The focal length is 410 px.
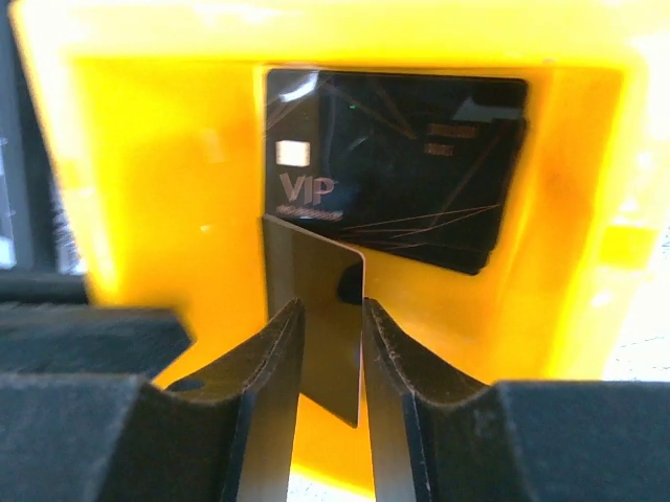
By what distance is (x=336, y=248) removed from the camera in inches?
5.60

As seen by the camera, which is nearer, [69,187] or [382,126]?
[69,187]

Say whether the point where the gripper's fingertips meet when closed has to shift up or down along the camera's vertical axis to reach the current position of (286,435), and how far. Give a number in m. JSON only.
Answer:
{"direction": "down", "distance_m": 0.025}

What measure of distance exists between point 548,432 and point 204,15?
8.5cm

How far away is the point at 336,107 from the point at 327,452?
12.6 cm

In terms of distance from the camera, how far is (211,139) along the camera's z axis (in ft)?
0.42

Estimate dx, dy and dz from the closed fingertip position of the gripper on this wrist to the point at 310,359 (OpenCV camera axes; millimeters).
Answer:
(-9, 22, 15)

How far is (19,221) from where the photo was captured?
197 mm

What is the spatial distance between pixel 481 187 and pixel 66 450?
128 millimetres

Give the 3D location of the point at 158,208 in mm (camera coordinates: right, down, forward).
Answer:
(-49, -13, 113)

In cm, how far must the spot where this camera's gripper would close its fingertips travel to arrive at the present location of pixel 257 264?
3.7

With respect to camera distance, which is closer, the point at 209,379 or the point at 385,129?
the point at 209,379

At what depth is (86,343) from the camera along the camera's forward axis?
9.7 centimetres

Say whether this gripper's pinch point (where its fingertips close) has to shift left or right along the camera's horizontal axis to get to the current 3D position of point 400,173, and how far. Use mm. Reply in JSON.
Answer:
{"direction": "right", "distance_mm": 23}

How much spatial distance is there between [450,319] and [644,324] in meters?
0.07

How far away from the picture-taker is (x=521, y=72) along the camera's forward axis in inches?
4.58

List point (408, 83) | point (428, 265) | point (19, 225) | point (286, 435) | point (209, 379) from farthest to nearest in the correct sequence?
point (19, 225) > point (428, 265) > point (408, 83) > point (286, 435) > point (209, 379)

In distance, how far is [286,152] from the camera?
0.15 m

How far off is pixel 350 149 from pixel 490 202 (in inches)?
1.97

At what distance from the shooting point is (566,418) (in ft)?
0.10

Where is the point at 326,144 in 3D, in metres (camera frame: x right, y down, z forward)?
(-0.003, -0.038, 0.143)

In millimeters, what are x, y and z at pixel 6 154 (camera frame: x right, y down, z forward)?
(-147, -45, 181)

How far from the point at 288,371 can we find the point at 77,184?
6.7 centimetres

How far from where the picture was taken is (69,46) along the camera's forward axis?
0.08m

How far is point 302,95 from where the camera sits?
14.0 cm

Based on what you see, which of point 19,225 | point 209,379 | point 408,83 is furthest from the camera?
point 19,225

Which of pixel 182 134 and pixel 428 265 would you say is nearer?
pixel 182 134
